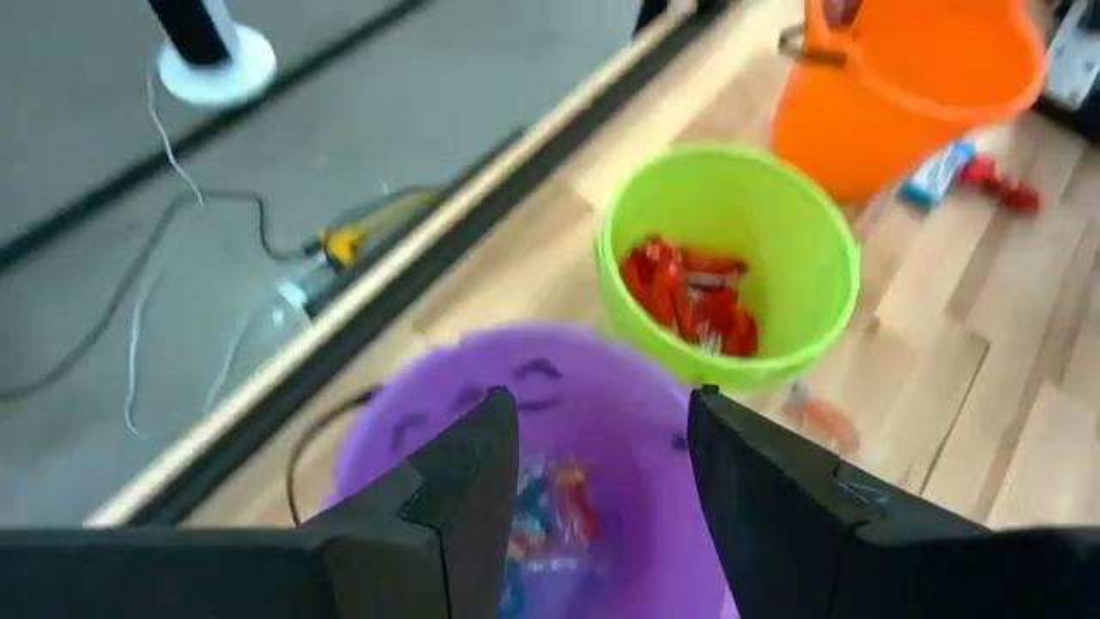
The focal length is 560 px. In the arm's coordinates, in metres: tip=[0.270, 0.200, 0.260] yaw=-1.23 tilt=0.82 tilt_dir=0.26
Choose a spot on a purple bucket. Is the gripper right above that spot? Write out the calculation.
Purple bucket: pixel (550, 465)
Where the gripper would land: (537, 538)
Offset right in the image ≈ 0.008 m
Offset up in the image ≈ 0.043 m
Image right, in the arm's axes = (cos(yaw), sin(yaw)) = (cos(-1.23), sin(-1.23)) = (0.334, -0.942)
Image up, in the arm's axes = (-sin(yaw), cos(yaw)) = (0.942, 0.334)
Move = offset right * image right + offset up * image up = 0.008 * (0.334, -0.942) + 0.043 * (0.942, 0.334) = (0.043, 0.007) m
Goal = tip + move = (0.270, 0.200) + (0.043, 0.007) = (0.313, 0.207) m
Distance to move = sqrt(0.043^2 + 0.007^2) = 0.044 m
Lined up (within 0.02 m)? 0.044 >= 0.02, so no
